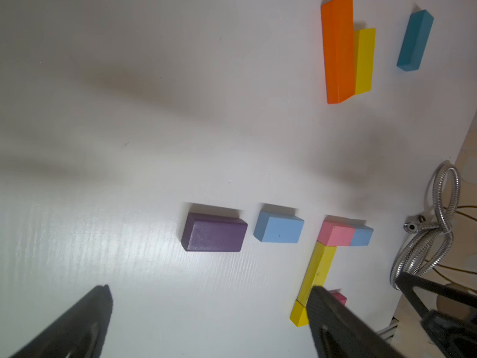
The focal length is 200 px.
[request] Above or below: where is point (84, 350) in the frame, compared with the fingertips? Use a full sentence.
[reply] In the frame, point (84, 350) is below the fingertips.
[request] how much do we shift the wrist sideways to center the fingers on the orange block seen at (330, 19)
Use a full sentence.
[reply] Compared with the fingertips, the orange block seen at (330, 19) sits off to the side by 11.7 cm right.
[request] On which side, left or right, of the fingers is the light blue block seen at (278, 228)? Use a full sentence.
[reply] Aligning the TCP with the light blue block seen at (278, 228) requires a shift to the right.
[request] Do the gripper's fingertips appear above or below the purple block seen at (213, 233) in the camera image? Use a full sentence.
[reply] In the camera image, the gripper's fingertips are below the purple block seen at (213, 233).
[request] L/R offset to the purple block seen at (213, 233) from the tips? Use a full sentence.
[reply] To line the gripper up with the purple block seen at (213, 233), it needs to move 0.3 cm right.
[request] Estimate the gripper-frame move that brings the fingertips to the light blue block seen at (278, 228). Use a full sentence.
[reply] The fingertips will meet the light blue block seen at (278, 228) after a gripper-frame move of 7.4 cm right, 5.4 cm down and 11.3 cm forward.
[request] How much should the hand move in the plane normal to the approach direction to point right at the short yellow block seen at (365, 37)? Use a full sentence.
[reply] The sideways and vertical offset from the gripper's axis to the short yellow block seen at (365, 37) is 16.4 cm right and 11.9 cm up.
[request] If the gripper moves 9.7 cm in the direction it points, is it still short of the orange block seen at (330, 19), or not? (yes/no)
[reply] yes
